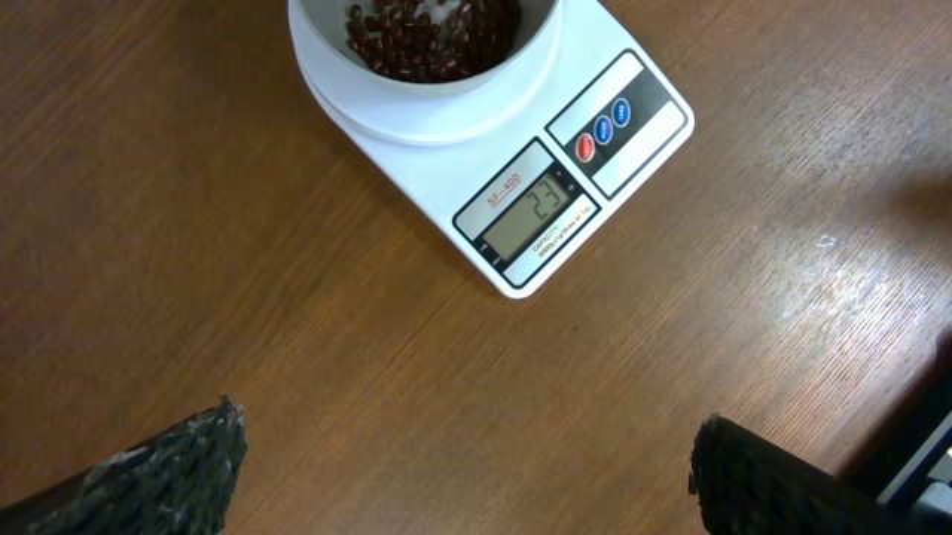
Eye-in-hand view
How far from the camera would you say the scale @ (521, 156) is?
Options: 175 centimeters | 27 centimeters | 94 centimeters | 50 centimeters
Answer:
27 centimeters
Camera view: the scale left or right of the gripper?
Options: left | right
Answer:
right
